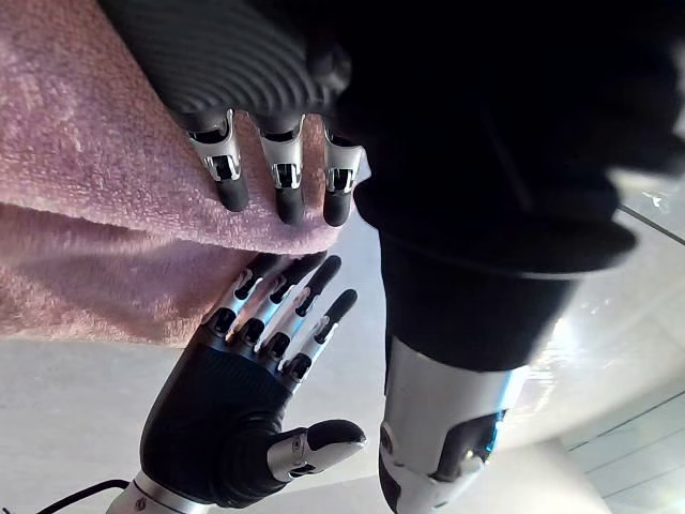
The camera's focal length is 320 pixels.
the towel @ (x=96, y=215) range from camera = 13.0 cm
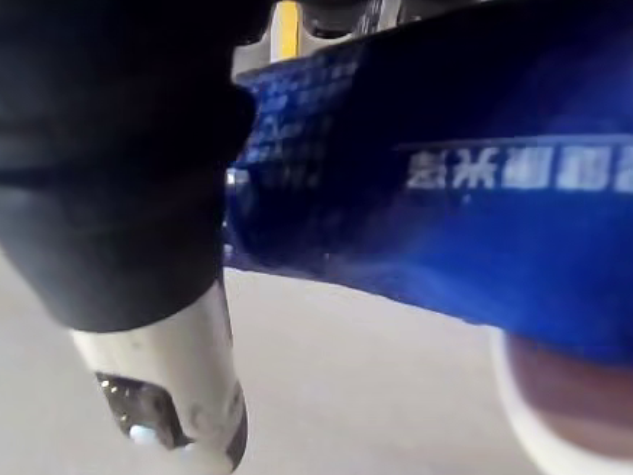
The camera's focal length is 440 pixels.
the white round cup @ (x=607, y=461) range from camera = 5.9 cm
